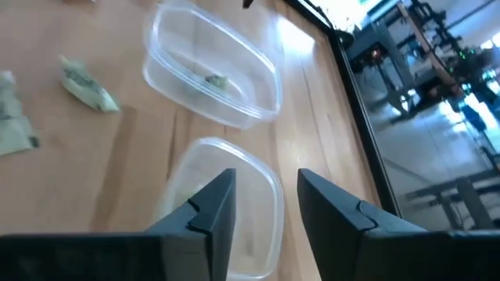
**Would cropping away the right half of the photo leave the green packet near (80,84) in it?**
yes

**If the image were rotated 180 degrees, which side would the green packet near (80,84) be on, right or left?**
right

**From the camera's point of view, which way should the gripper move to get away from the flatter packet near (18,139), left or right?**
right

